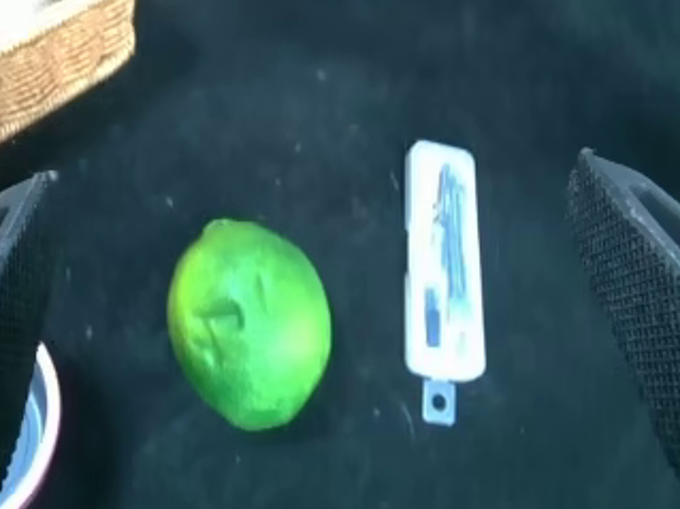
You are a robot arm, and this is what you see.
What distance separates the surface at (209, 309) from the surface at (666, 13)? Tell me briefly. About 43.1 centimetres, straight-line.
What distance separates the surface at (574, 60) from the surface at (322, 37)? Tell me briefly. About 17.6 centimetres, straight-line.
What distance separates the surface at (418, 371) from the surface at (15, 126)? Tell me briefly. About 22.5 centimetres, straight-line.
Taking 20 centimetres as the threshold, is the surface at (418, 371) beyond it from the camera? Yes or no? yes
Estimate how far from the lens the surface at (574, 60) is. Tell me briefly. Roughly 46.8 centimetres from the viewpoint.
